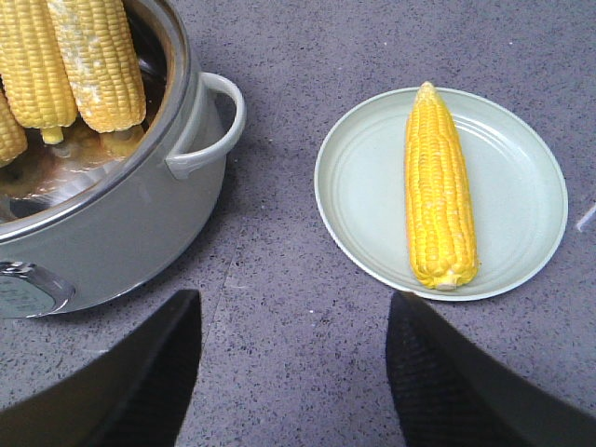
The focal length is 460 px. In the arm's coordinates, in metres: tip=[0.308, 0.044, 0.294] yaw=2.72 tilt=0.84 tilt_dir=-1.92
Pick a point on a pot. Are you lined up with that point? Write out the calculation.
Pot: at (75, 251)
Where the gripper would land if it went straight down: (316, 397)
Gap right in the image ~ -0.138 m
Gap up in the image ~ 0.071 m
Image right, in the arm's axes = (cos(yaw), sin(yaw)) = (cos(2.72), sin(2.72)) = (-0.912, 0.409)
Image up, in the arm's axes = (-sin(yaw), cos(yaw)) = (-0.409, -0.912)
Move = gap right * image right + gap up * image up = -0.138 * (-0.912, 0.409) + 0.071 * (-0.409, -0.912) = (0.097, -0.121) m
Target = tip + move = (0.308, 0.044) + (0.097, -0.121) = (0.405, -0.077) m
Distance to move = sqrt(0.097**2 + (-0.121)**2) = 0.155 m
Lined up (within 0.02 m)? 0.155 >= 0.02, so no
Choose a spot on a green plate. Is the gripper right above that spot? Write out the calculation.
Green plate: at (518, 190)
Where the gripper would land if it went straight down: (316, 397)
Gap right in the image ~ 0.166 m
Gap up in the image ~ 0.159 m
Image right, in the arm's axes = (cos(yaw), sin(yaw)) = (cos(2.72), sin(2.72)) = (-0.912, 0.409)
Image up, in the arm's axes = (-sin(yaw), cos(yaw)) = (-0.409, -0.912)
Move = gap right * image right + gap up * image up = 0.166 * (-0.912, 0.409) + 0.159 * (-0.409, -0.912) = (-0.216, -0.077) m
Target = tip + move = (0.308, 0.044) + (-0.216, -0.077) = (0.092, -0.033) m
Distance to move = sqrt((-0.216)**2 + (-0.077)**2) = 0.229 m
Lined up (within 0.02 m)? 0.229 >= 0.02, so no
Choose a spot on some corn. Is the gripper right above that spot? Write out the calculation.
Corn: at (440, 219)
Where the gripper would land if it went straight down: (316, 397)
Gap right in the image ~ 0.090 m
Gap up in the image ~ 0.114 m
Image right, in the arm's axes = (cos(yaw), sin(yaw)) = (cos(2.72), sin(2.72)) = (-0.912, 0.409)
Image up, in the arm's axes = (-sin(yaw), cos(yaw)) = (-0.409, -0.912)
Move = gap right * image right + gap up * image up = 0.090 * (-0.912, 0.409) + 0.114 * (-0.409, -0.912) = (-0.129, -0.067) m
Target = tip + move = (0.308, 0.044) + (-0.129, -0.067) = (0.179, -0.023) m
Distance to move = sqrt((-0.129)**2 + (-0.067)**2) = 0.145 m
Lined up (within 0.02 m)? 0.145 >= 0.02, so no
